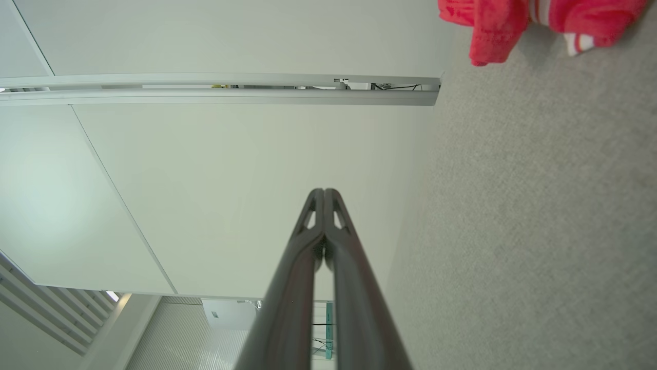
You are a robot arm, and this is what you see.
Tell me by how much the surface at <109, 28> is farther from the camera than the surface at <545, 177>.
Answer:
41.6 cm.
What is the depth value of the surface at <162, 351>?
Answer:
258.4 cm.
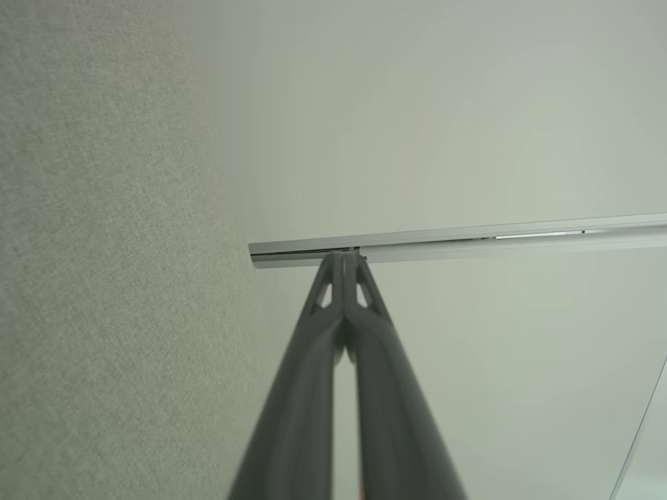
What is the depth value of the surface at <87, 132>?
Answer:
19.3 cm.
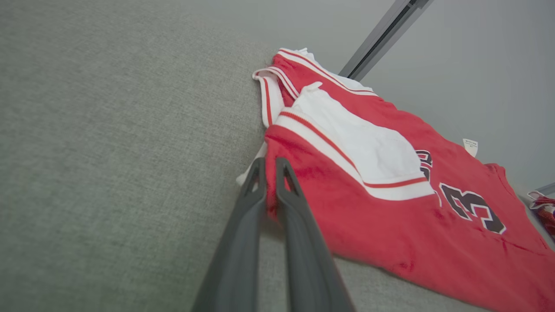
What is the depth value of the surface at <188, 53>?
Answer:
19.3 cm.
